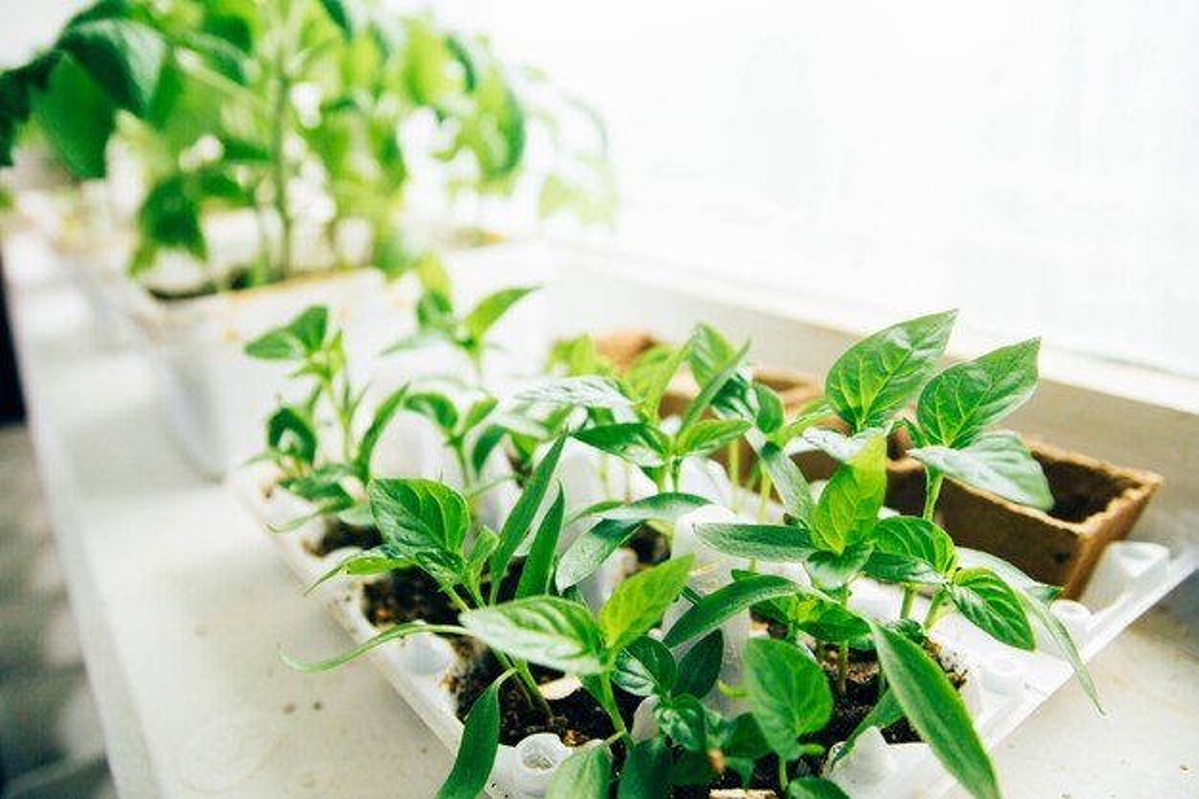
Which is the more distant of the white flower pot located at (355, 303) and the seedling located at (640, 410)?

That would be the white flower pot.

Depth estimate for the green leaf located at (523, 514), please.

The green leaf located at (523, 514) sits about 282 mm away.

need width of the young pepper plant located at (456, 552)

The young pepper plant located at (456, 552): about 67 mm.

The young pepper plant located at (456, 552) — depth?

The young pepper plant located at (456, 552) sits about 282 mm away.

